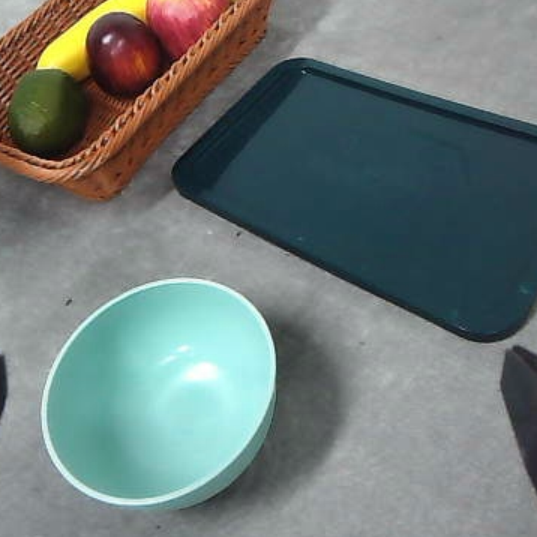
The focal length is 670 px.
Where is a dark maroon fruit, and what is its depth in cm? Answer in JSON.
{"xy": [125, 53], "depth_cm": 52.9}
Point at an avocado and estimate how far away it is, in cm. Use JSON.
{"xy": [48, 110], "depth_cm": 51.0}
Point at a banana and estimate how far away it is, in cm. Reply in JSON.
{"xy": [78, 36], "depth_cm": 57.1}
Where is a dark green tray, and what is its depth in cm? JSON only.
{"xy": [399, 188], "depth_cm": 45.0}
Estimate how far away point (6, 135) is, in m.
0.570
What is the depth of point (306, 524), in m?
0.328
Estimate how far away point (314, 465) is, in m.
0.346
